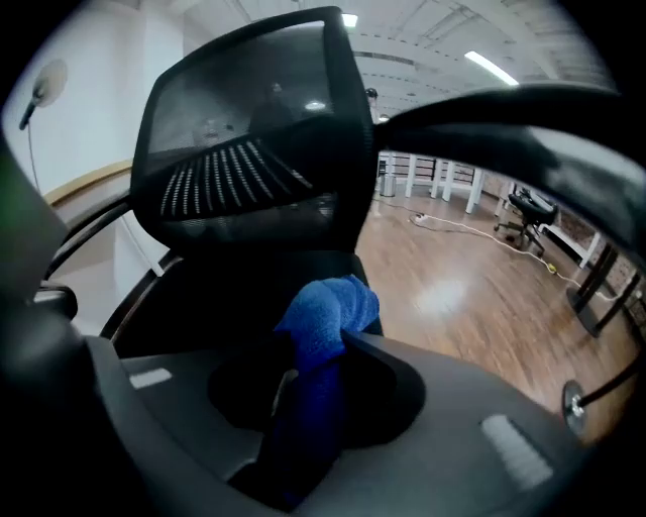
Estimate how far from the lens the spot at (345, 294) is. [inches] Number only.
4.9
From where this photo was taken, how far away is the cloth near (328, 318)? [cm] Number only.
10.1
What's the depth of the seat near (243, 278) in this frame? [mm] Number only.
264
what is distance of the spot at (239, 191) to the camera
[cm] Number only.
22.4
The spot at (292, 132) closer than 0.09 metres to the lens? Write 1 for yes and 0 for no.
0
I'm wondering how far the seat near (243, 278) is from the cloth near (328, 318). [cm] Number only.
22.1
